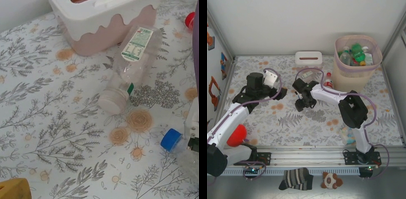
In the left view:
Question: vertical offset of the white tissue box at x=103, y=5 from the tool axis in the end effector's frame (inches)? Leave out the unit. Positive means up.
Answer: 2.6

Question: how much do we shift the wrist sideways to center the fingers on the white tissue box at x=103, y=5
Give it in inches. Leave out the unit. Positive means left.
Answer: 1.5

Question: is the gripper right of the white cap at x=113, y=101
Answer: Yes

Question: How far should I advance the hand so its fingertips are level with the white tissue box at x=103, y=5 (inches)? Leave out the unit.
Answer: 13.0

